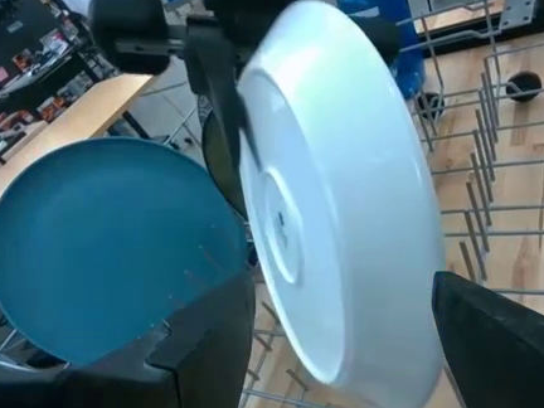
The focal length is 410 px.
Query: Tell me the distance from the viewpoint to point (x=306, y=29).
Result: About 16.9 cm.
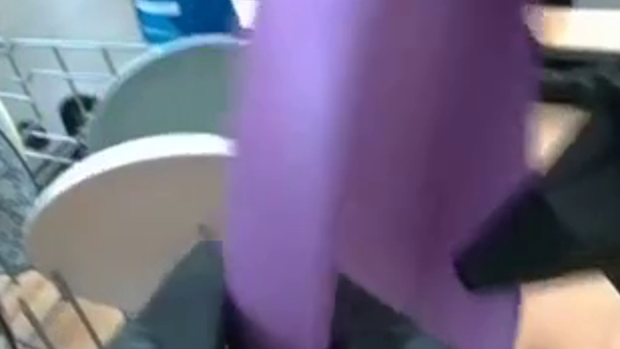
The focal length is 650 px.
Query: Tell me the distance from the viewpoint to point (x=169, y=249).
Result: About 40.3 cm.
